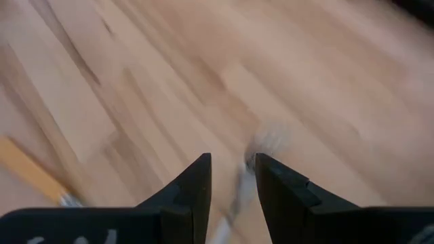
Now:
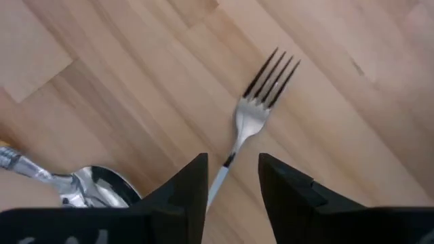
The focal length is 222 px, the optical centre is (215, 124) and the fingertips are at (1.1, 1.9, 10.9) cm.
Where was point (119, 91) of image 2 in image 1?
[150, 157]
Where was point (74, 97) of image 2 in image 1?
[118, 160]
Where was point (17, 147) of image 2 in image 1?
[77, 195]
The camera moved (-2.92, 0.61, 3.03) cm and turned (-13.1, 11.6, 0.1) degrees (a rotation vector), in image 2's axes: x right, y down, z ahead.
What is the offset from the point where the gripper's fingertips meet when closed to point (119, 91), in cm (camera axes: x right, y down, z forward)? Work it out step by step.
Same point in image 1: (150, 157)
Lens distortion: small
Corrected for the turn = (150, 157) rotated by (13.1, -11.6, -0.1) degrees = (98, 107)
Disparity in x = 98 - 119 = -21 px
Pixels from centre = 98 - 215 = -117 px
Depth = (focal length · move right - pixels from centre · move ahead) / disparity = (222 · (-2.92) - (-117) · 3.03) / (-21) = (-648.24 - (-354.51)) / (-21) = -293.73 / (-21) = 14.0 cm
Right of the camera = (x - centre x) · depth / focal length = (119 - 215) · 14.0 / 222 = -6.1 cm
Down from the camera = (y - centre y) · depth / focal length = (91 - 124) · 14.0 / 222 = -2.1 cm
Offset = (right, down, depth) - fingertips = (-6.1, -2.1, 14.0) - (1.1, 1.9, 10.9) = (-7.2, -4.0, 3.1) cm
Between the fingers? no
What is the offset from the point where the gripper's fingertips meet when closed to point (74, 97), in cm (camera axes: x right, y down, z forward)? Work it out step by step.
Same point in image 1: (118, 160)
Lens distortion: small
Corrected for the turn = (118, 160) rotated by (13.1, -11.6, -0.1) degrees = (60, 110)
Disparity in x = 60 - 74 = -14 px
Pixels from centre = 60 - 215 = -155 px
Depth = (focal length · move right - pixels from centre · move ahead) / disparity = (222 · (-2.92) - (-155) · 3.03) / (-14) = (-648.24 - (-469.65)) / (-14) = -178.59 / (-14) = 12.8 cm
Right of the camera = (x - centre x) · depth / focal length = (74 - 215) · 12.8 / 222 = -8.1 cm
Down from the camera = (y - centre y) · depth / focal length = (97 - 124) · 12.8 / 222 = -1.6 cm
Offset = (right, down, depth) - fingertips = (-8.1, -1.6, 12.8) - (1.1, 1.9, 10.9) = (-9.2, -3.5, 1.9) cm
Between the fingers? no
